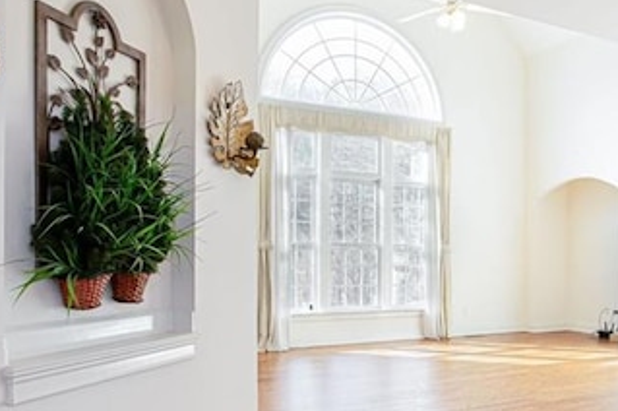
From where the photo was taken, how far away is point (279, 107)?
288 inches

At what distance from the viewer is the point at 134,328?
1.99 meters

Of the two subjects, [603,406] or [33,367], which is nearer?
[33,367]

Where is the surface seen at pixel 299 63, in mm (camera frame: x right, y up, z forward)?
(-83, 1702, 7639)

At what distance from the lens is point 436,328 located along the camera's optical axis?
7922mm

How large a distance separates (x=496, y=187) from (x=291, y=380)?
466 centimetres

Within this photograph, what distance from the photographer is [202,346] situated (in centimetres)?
220

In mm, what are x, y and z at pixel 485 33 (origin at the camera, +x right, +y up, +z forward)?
(2529, 2424, 8712)

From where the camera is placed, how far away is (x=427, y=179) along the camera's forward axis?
8.18 meters

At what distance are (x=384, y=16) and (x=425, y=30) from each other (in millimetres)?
645

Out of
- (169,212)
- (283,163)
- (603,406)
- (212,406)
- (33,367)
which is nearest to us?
(33,367)

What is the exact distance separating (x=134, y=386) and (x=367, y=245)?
6.10 meters

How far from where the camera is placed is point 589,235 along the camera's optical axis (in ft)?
28.1

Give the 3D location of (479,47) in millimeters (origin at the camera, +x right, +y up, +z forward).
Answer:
(2433, 2220, 8661)

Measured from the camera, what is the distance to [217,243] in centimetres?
230

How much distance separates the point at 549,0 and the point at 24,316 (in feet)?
10.4

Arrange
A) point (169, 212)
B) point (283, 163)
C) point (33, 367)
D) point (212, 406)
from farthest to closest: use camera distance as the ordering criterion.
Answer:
point (283, 163) > point (212, 406) > point (169, 212) > point (33, 367)

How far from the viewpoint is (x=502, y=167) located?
8.71 metres

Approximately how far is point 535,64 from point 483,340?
4.14 metres

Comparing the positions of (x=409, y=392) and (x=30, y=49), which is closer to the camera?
(x=30, y=49)

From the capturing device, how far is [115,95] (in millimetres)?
1957

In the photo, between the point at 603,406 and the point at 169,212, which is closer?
the point at 169,212

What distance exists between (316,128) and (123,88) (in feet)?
18.4
